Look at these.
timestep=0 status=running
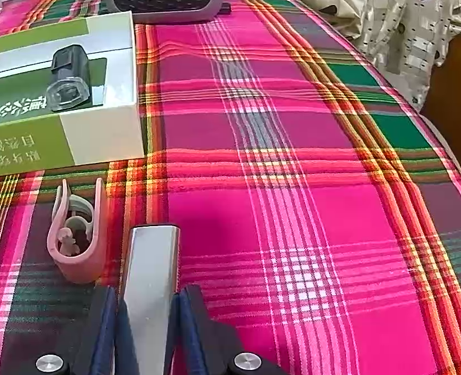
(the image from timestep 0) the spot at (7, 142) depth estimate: 146 mm
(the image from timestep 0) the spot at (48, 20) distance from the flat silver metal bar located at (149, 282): 345 mm
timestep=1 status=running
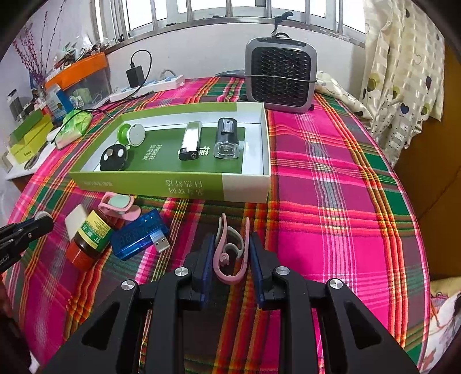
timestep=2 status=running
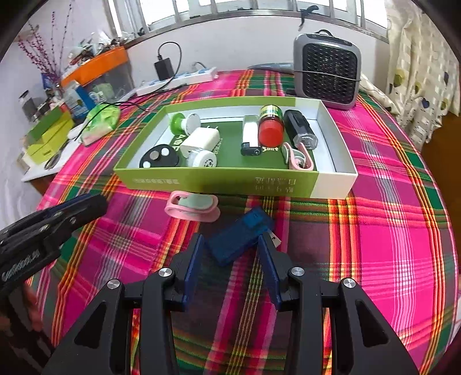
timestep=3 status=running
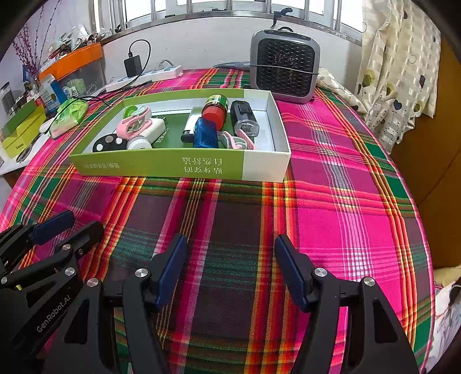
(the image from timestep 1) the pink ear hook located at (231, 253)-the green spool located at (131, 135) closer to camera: The pink ear hook
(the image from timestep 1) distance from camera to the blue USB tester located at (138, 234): 125 mm
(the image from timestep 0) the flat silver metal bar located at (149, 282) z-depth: 120 mm
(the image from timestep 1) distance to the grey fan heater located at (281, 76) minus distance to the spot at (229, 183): 83 mm
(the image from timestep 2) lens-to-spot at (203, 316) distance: 104 mm
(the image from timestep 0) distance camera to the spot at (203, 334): 89 mm
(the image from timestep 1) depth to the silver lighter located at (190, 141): 205 mm
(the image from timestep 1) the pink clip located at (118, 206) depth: 136 mm
